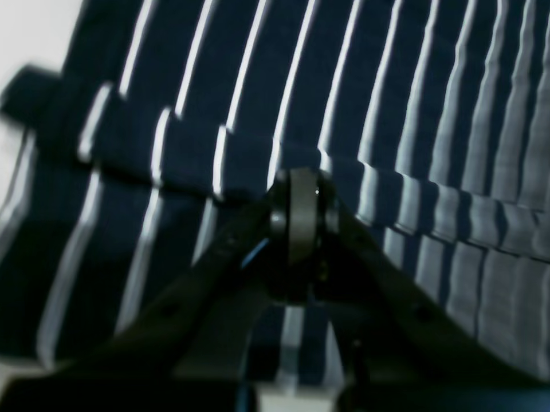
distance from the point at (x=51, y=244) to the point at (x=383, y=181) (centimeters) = 18.4
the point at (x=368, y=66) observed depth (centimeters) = 20.5
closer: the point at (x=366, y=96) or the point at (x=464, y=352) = point at (x=464, y=352)
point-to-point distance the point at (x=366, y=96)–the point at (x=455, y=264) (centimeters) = 13.4
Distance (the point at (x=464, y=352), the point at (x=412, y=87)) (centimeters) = 20.6
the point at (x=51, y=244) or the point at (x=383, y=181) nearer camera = point at (x=51, y=244)
